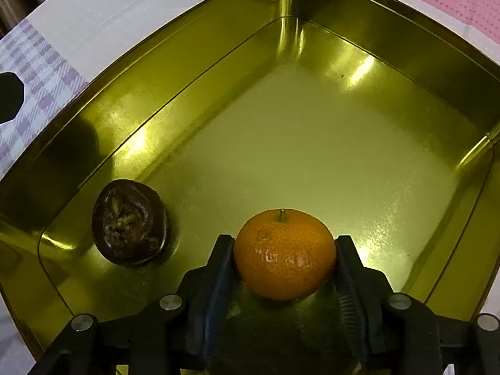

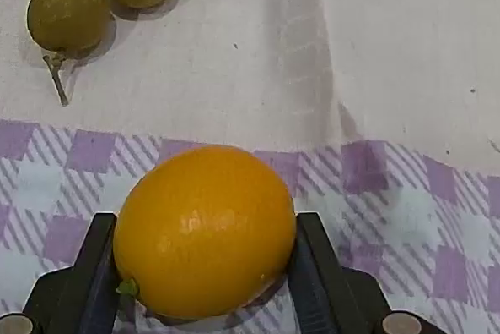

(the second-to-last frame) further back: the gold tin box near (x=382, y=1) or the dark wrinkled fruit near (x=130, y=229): the gold tin box
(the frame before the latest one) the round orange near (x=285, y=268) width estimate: 4 centimeters
